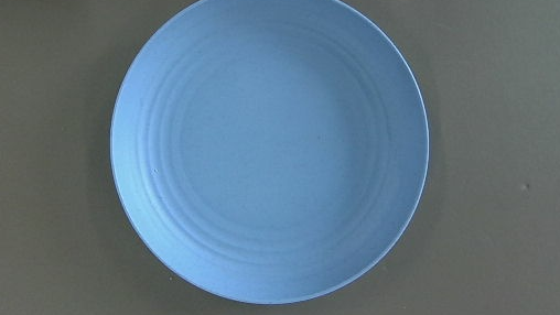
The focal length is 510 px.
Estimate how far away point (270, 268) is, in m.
0.37
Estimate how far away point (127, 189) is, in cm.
36.3
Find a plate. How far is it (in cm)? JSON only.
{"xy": [271, 142], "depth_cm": 38.7}
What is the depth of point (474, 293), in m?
0.38
